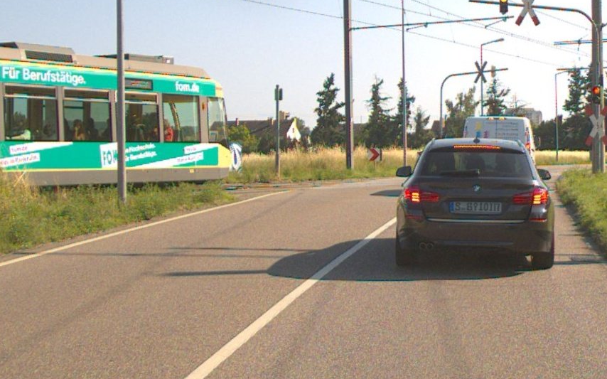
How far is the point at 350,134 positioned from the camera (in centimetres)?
4720

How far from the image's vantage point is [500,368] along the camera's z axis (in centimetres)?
759

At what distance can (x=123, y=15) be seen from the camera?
21320 millimetres

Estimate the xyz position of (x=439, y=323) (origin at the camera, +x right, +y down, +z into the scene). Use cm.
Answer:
(112, 105, 940)

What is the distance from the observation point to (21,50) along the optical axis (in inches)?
1079

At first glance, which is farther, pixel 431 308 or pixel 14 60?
pixel 14 60

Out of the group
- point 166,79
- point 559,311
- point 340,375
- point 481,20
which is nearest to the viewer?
point 340,375

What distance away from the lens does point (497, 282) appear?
39.5ft

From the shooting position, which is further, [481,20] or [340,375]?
[481,20]

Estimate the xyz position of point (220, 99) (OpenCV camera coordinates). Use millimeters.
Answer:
(-2341, -2452, 33261)

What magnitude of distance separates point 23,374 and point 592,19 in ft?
114

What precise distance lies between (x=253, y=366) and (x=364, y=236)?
974 centimetres

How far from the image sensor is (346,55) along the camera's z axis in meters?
47.2

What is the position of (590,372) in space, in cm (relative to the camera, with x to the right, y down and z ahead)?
(185, 113, 730)

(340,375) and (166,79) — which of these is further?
(166,79)

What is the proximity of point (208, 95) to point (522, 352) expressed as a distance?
82.6ft

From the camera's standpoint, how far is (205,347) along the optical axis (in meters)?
8.46

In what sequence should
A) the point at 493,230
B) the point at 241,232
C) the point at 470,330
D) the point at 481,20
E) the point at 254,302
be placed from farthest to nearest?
the point at 481,20 → the point at 241,232 → the point at 493,230 → the point at 254,302 → the point at 470,330

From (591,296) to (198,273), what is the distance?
14.4ft

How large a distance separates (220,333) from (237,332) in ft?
0.45

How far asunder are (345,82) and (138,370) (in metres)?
40.0

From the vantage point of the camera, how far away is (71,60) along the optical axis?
28.7 meters

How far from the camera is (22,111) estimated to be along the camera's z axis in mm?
26851
